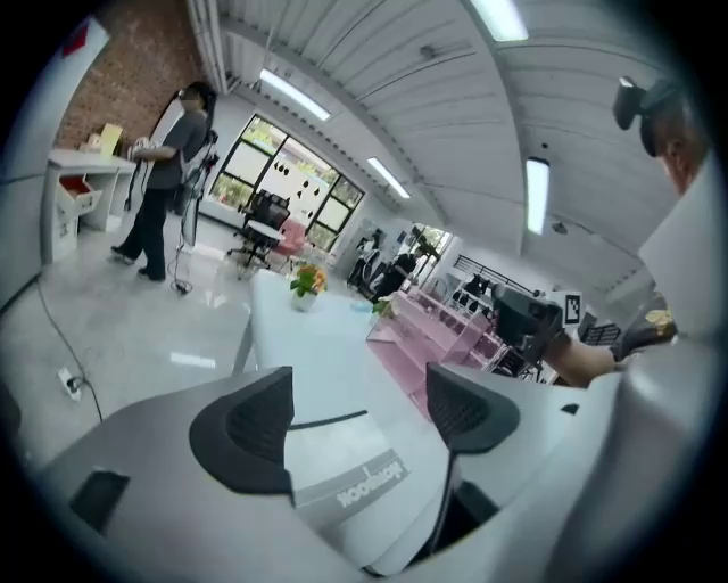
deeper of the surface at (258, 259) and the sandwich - no sandwich visible
larger camera distance the white counter near (308, 341) or the surface at (332, 247) - the surface at (332, 247)
pink desk organizer position in the image - (438, 325)
